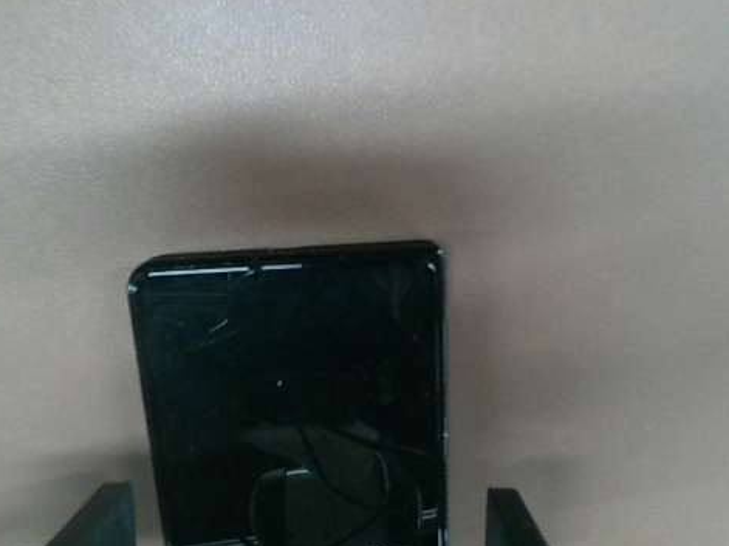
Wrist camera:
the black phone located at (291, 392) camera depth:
5.4 inches
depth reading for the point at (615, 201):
5.7 inches
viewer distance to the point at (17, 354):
5.6 inches
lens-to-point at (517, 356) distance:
6.0 inches
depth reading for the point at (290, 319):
5.3 inches
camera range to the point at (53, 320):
5.5 inches
